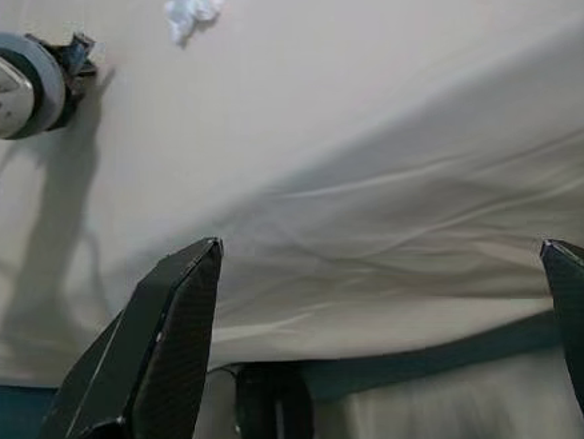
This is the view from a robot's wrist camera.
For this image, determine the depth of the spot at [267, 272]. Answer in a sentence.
The spot at [267, 272] appears at a camera distance of 30.6 cm.

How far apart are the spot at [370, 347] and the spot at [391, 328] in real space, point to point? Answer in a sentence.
Taking depth into account, the spot at [370, 347] and the spot at [391, 328] are 2.3 cm apart.

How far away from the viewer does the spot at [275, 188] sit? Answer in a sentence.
From the viewpoint of this photo, the spot at [275, 188] is 26.5 cm away.

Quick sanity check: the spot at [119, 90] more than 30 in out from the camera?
No

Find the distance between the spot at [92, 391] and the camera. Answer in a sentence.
The camera sees the spot at [92, 391] at a depth of 7.2 cm.

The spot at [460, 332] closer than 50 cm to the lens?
Yes

